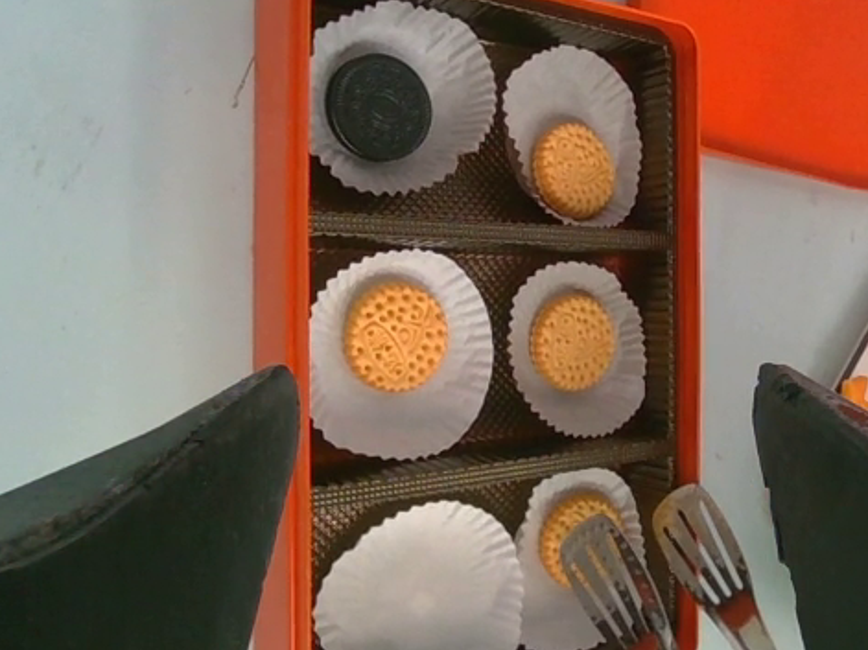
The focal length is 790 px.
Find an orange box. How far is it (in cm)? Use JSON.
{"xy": [284, 212], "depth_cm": 28.6}
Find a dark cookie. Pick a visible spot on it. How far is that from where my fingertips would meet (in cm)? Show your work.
Where the fingertips would meet: pixel (524, 383), depth ≈ 14.9 cm
Dark cookie: pixel (380, 107), depth ≈ 34.1 cm
Ahead = object depth - fingertip depth = 34.1 - 14.9 = 19.2 cm
Right of the fingertips ≈ -6.4 cm
Down from the fingertips ≈ -9.6 cm
Straight-line distance = sqrt(ahead^2 + right^2 + down^2) = sqrt(19.2^2 + (-6.4)^2 + (-9.6)^2) = 22.4 cm
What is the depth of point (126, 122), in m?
0.299
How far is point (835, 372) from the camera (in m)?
0.549
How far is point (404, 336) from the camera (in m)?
0.348
